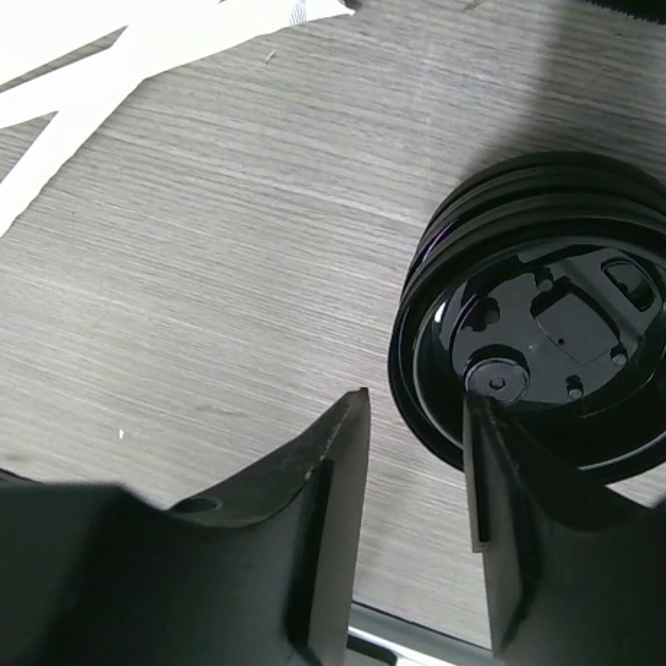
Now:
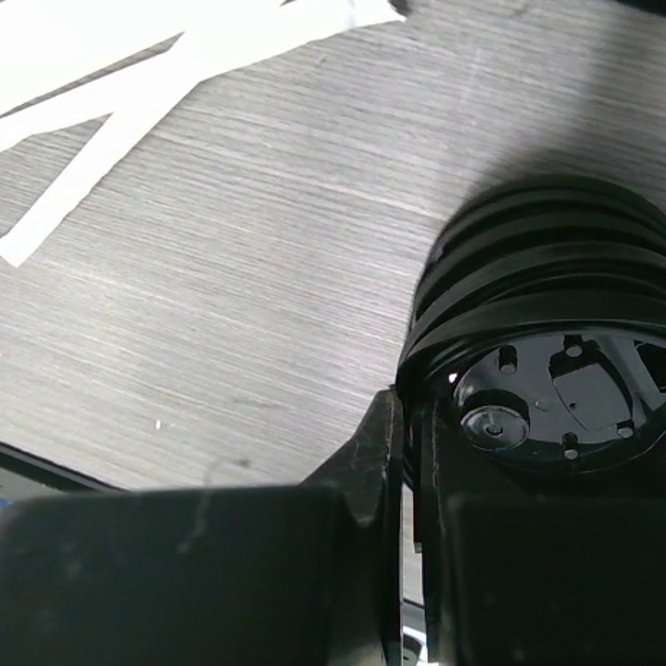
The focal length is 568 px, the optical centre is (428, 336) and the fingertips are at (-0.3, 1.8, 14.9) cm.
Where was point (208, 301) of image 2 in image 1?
[166, 306]
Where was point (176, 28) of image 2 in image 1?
[119, 23]
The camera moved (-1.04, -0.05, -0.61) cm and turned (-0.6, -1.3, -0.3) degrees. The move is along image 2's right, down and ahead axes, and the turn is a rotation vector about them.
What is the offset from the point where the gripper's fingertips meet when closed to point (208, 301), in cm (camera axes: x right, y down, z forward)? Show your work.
In image 1: (166, 306)
Lens distortion: small
With the camera's turn undone = (166, 306) rotated by (0.6, 1.3, 0.3) degrees = (181, 299)
Parallax in x = 181 - 208 = -27 px
Pixels from centre = 181 - 428 = -247 px
Depth = (focal length × move right - pixels from centre × move ahead) / parallax = (568 × (-1.04) - (-247) × (-0.61)) / (-27) = (-590.72 - 150.67) / (-27) = -741.39 / (-27) = 27.5 cm
Right of the camera = (x - centre x) × depth / focal length = (208 - 428) × 27.5 / 568 = -10.7 cm
Down from the camera = (y - centre y) × depth / focal length = (301 - 336) × 27.5 / 568 = -1.7 cm
Offset = (right, down, depth) - fingertips = (-10.7, -1.7, 27.5) - (-0.3, 1.8, 14.9) = (-10.4, -3.5, 12.6) cm
Between the fingers? no
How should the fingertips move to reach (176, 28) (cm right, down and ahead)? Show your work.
In image 1: (119, 23)
Lens distortion: small
With the camera's turn undone = (119, 23) rotated by (0.6, 1.3, 0.3) degrees = (135, 17)
Parallax in x = 135 - 176 = -41 px
Pixels from centre = 135 - 428 = -293 px
Depth = (focal length × move right - pixels from centre × move ahead) / parallax = (568 × (-1.04) - (-293) × (-0.61)) / (-41) = (-590.72 - 178.73) / (-41) = -769.45 / (-41) = 18.8 cm
Right of the camera = (x - centre x) × depth / focal length = (176 - 428) × 18.8 / 568 = -8.3 cm
Down from the camera = (y - centre y) × depth / focal length = (28 - 336) × 18.8 / 568 = -10.2 cm
Offset = (right, down, depth) - fingertips = (-8.3, -10.2, 18.8) - (-0.3, 1.8, 14.9) = (-8.0, -12.0, 3.9) cm
Between the fingers? no
